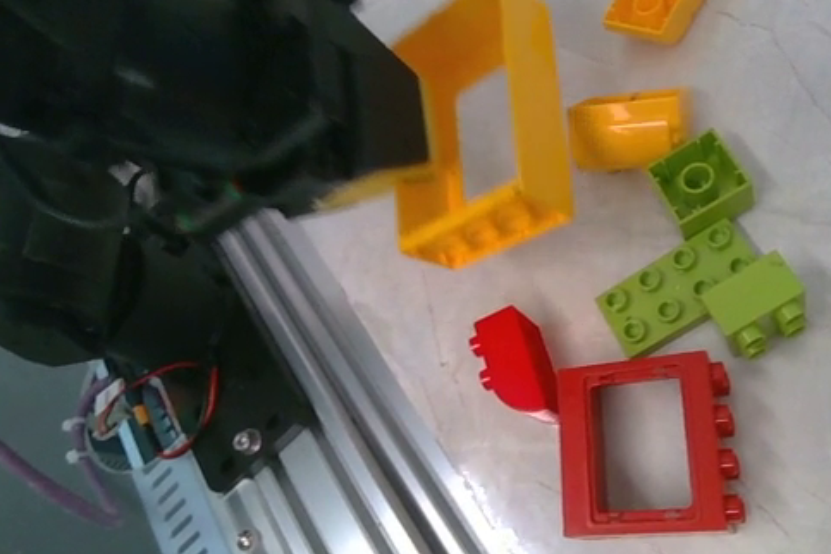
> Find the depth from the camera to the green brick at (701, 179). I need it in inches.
11
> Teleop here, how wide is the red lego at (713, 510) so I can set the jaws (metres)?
0.06
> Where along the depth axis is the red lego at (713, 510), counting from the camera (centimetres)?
23
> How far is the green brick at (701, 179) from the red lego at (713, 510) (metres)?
0.14
